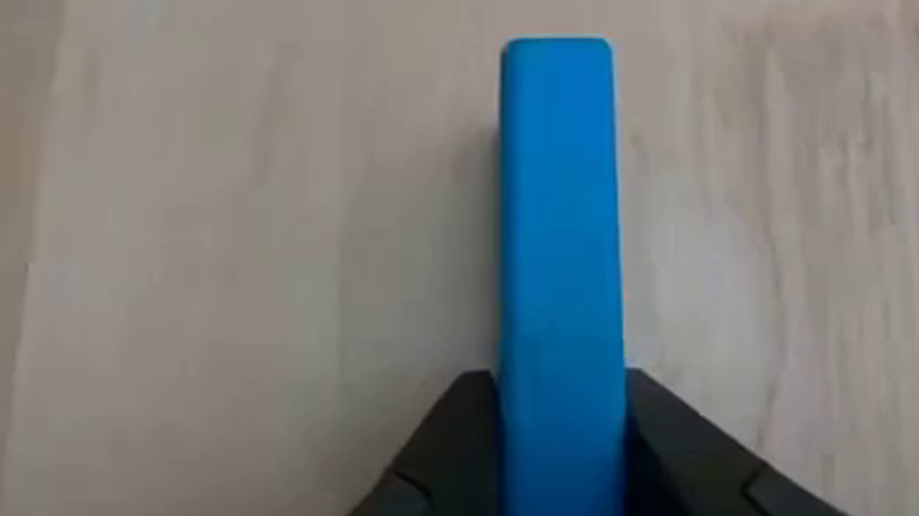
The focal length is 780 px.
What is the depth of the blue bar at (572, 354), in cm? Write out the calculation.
Physical size ≈ 1.4 cm
Edges: (501, 356), (621, 353)
Apparent size = sqrt((621 - 501)^2 + (356 - 353)^2) = 120 px
Distance from the camera = focal length * physical size / apparent size = 780 * 1.4 / 120 = 9.1 cm
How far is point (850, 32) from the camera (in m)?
0.12
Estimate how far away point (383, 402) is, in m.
0.11
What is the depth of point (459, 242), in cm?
11.3
